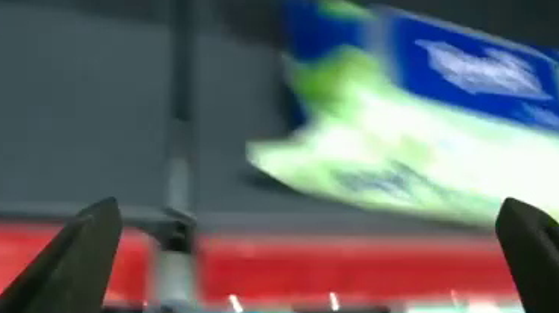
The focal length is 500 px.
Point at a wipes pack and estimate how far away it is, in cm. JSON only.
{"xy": [459, 120], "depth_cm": 22.8}
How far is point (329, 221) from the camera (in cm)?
25.6
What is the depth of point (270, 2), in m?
0.329
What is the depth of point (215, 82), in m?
0.287
